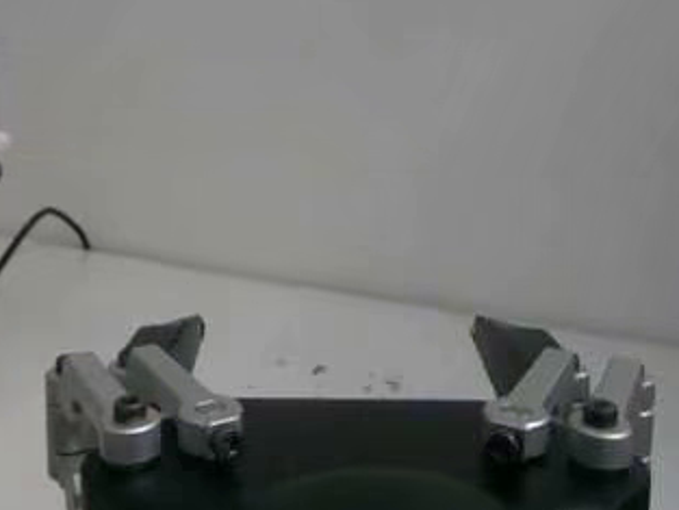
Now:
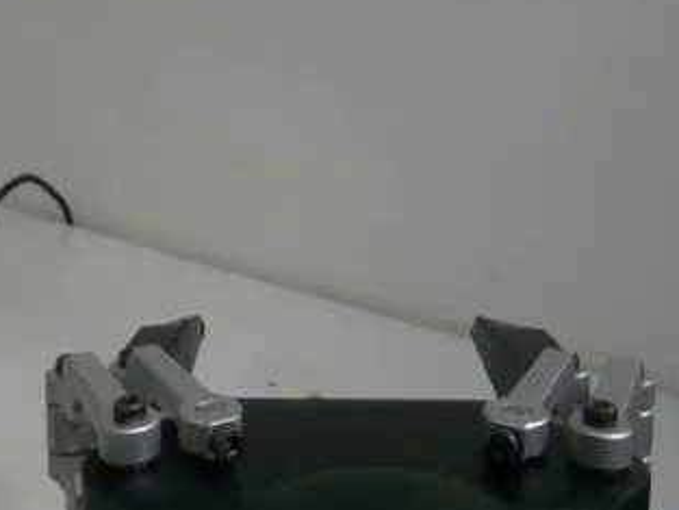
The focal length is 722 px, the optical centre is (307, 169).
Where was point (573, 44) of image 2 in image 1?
[514, 53]
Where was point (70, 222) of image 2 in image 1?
[87, 247]
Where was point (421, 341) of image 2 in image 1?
[409, 321]
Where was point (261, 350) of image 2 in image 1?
[270, 340]
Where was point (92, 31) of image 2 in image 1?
[94, 75]
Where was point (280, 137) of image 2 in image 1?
[270, 155]
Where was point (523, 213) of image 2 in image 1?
[487, 202]
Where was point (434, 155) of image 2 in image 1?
[405, 158]
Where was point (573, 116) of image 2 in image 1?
[521, 114]
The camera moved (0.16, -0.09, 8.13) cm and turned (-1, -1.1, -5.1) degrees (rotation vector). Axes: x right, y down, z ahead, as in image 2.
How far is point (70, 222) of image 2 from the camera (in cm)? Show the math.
Match in image 1: (87, 247)
Lens distortion: small
Corrected for the turn = (87, 247) rotated by (1, 1.1, 5.1) degrees = (97, 215)
Shift in x = 97 - 70 = 27 px
Pixels from centre = 97 - 307 = -210 px
Depth = (focal length * move right - pixels from centre * move ahead) / shift = (722 * 0.16 - (-210) * 8.13) / 27 = (115.52 - (-1707.3)) / 27 = 1822.82 / 27 = 67.5 cm
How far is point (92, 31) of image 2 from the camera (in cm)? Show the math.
Match in image 1: (94, 75)
Lens distortion: small
Corrected for the turn = (94, 75) rotated by (1, 1.1, 5.1) degrees = (118, 45)
Shift in x = 118 - 92 = 26 px
Pixels from centre = 118 - 307 = -189 px
Depth = (focal length * move right - pixels from centre * move ahead) / shift = (722 * 0.16 - (-189) * 8.13) / 26 = (115.52 - (-1536.57)) / 26 = 1652.09 / 26 = 63.5 cm
